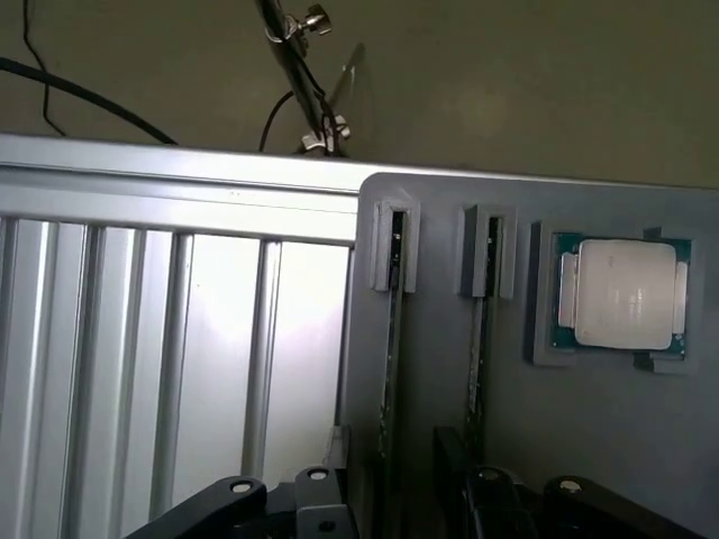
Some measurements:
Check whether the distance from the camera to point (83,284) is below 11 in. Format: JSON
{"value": true}
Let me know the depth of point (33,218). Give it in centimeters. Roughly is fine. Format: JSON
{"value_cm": 20}
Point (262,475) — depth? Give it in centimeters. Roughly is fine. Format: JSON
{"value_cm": 20}
